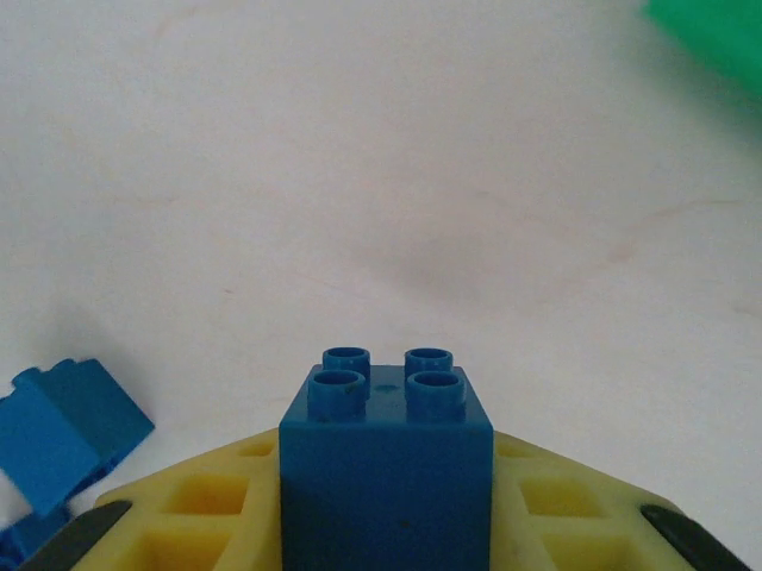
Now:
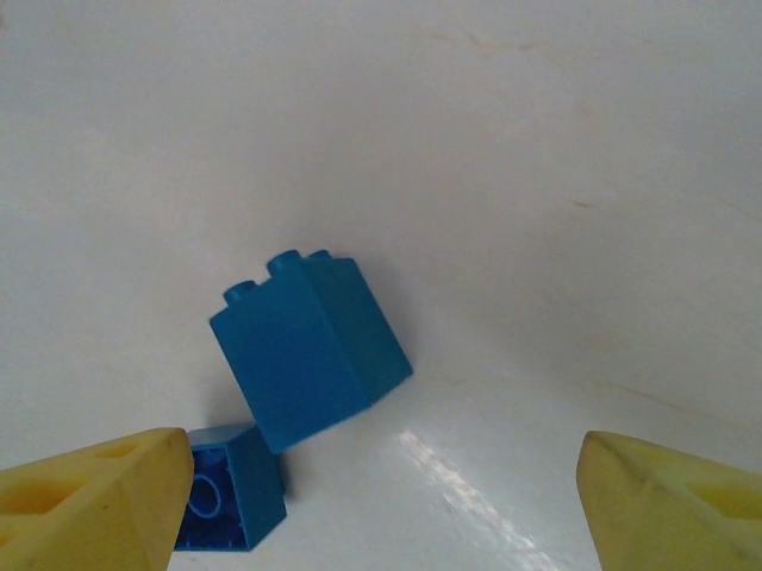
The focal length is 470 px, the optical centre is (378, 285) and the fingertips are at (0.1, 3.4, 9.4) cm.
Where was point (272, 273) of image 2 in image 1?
[16, 386]
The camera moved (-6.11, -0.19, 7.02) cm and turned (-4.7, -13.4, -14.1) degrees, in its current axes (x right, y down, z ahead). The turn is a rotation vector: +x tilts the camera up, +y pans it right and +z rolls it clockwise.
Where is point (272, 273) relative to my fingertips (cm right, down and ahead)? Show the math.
In image 1: (16, 386)
Lens distortion: small
With the camera's turn undone = (16, 386) rotated by (4.7, 13.4, 14.1) degrees = (161, 270)
Parallax in x = 161 - 272 = -111 px
Pixels from centre = 161 - 378 = -217 px
Depth = (focal length * move right - pixels from centre * move ahead) / parallax = (470 * (-6.11) - (-217) * 7.02) / (-111) = (-2871.7 - (-1523.34)) / (-111) = -1348.36 / (-111) = 12.1 cm
Right of the camera = (x - centre x) * depth / focal length = (272 - 378) * 12.1 / 470 = -2.7 cm
Down from the camera = (y - centre y) * depth / focal length = (273 - 285) * 12.1 / 470 = -0.3 cm
From the fingertips = (right, down, depth) - fingertips = (-2.7, -0.3, 12.1) - (0.1, 3.4, 9.4) = (-2.8, -3.7, 2.7) cm
Between the fingers? no
